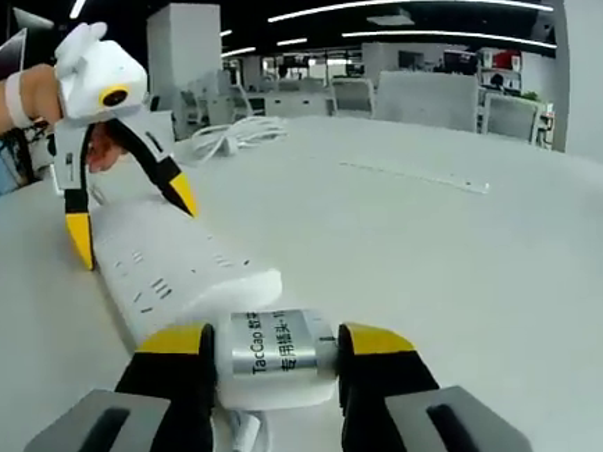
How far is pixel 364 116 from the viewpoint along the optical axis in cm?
235.6

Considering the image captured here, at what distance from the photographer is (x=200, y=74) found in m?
4.100

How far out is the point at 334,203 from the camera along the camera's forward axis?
1.037ft

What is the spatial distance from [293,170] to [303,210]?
0.143 meters

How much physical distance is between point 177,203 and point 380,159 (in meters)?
0.343

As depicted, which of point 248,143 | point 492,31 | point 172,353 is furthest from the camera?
point 492,31

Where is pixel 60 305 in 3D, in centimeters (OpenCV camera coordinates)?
(-17.3, 6.3, 15.5)

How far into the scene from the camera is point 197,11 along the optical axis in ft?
12.434

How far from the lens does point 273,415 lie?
0.110 m

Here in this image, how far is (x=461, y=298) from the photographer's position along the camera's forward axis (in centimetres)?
17.0

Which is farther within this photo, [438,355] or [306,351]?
[438,355]

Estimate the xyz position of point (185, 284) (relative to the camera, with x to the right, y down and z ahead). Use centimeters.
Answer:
(-6.0, 3.1, 14.3)

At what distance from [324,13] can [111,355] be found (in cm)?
583.6

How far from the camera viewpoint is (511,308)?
154mm

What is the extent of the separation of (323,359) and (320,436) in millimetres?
42

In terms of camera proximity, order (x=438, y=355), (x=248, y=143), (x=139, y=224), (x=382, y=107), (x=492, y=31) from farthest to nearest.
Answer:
(x=492, y=31)
(x=382, y=107)
(x=248, y=143)
(x=139, y=224)
(x=438, y=355)

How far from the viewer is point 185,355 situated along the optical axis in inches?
3.23

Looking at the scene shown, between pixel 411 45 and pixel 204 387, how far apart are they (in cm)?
583.8

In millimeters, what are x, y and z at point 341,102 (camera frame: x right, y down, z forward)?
(379, -1125, 2511)

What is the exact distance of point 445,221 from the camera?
0.268m

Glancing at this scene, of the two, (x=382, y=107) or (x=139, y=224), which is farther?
(x=382, y=107)

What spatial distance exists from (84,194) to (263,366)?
0.683 feet

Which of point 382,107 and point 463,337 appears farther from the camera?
point 382,107
